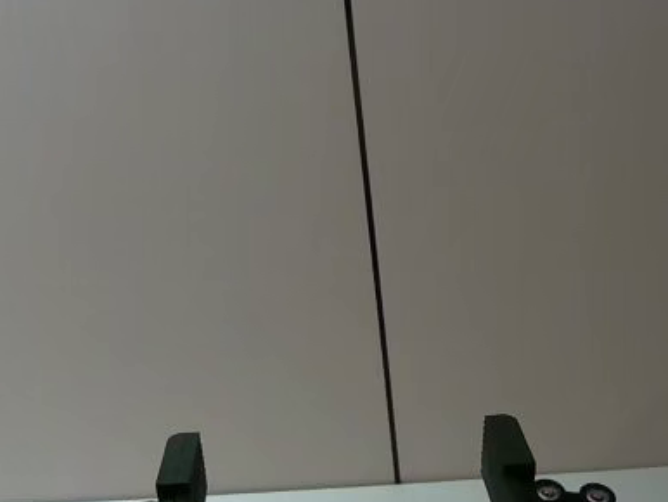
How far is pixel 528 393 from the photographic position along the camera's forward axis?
51.2 cm

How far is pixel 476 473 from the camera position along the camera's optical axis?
0.535 metres

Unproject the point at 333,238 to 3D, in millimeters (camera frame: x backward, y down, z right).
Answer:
(-470, -9, -1)

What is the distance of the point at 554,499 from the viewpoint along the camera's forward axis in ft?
0.476

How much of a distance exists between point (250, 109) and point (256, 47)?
0.129 feet

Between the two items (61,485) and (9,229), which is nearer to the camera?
(9,229)

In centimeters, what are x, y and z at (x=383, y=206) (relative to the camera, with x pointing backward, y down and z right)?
(-46.1, -3.0, 3.3)

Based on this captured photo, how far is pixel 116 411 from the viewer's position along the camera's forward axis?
1.741 ft

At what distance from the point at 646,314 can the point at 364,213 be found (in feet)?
0.704

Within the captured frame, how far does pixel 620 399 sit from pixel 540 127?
0.220 m

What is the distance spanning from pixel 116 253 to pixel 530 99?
0.980 ft

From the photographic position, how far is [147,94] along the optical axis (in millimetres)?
438

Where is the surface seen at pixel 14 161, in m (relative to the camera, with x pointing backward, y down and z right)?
(-0.458, -0.061, -0.217)

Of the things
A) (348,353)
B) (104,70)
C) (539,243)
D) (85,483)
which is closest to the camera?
(104,70)

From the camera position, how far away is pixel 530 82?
0.428 m

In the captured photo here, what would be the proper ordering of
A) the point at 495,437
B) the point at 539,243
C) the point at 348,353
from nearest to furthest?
the point at 495,437 < the point at 539,243 < the point at 348,353

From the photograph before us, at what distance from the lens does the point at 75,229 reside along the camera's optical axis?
0.475 metres

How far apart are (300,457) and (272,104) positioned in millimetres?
278

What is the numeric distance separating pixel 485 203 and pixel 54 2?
11.98 inches

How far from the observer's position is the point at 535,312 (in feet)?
1.597

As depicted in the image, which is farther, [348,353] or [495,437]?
[348,353]

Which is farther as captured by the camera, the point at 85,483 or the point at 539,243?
the point at 85,483

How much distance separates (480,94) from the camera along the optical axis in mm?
431
